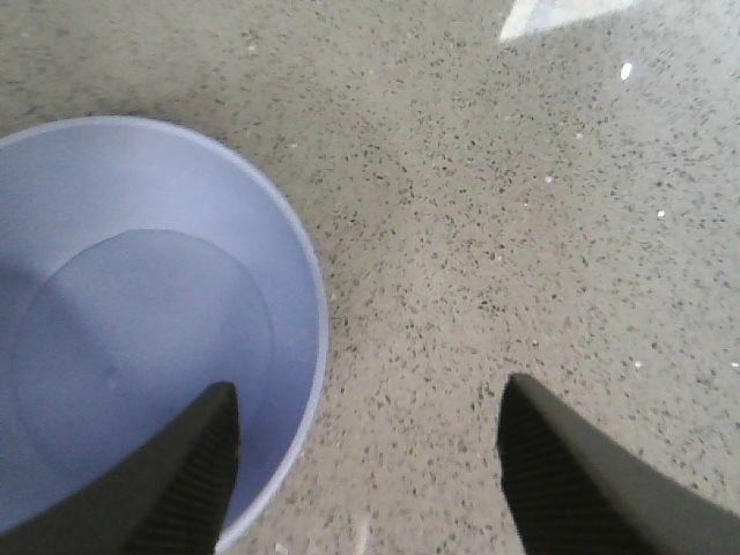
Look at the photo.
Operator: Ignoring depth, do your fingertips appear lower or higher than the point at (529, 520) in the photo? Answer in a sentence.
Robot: The fingertips are higher in the photo.
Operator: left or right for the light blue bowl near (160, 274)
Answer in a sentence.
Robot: Relative to the gripper, the light blue bowl is on the left.
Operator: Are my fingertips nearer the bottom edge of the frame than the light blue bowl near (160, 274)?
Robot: Yes.
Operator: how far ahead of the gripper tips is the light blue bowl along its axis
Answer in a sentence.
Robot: Along where the gripper points, the separation between its tips and the light blue bowl is 0.132 m.
